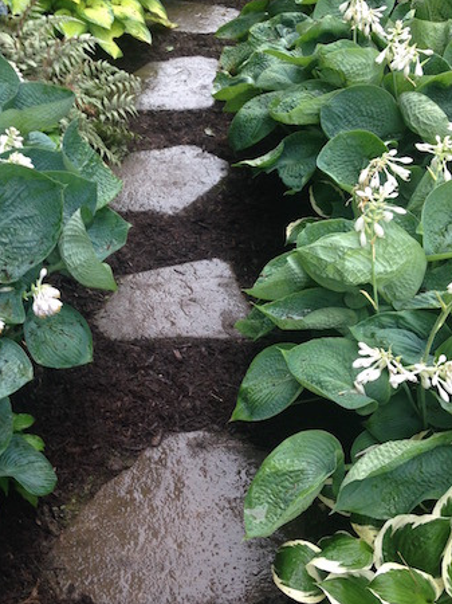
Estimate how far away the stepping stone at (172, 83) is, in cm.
336.3
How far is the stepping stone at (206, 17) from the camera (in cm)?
386.3
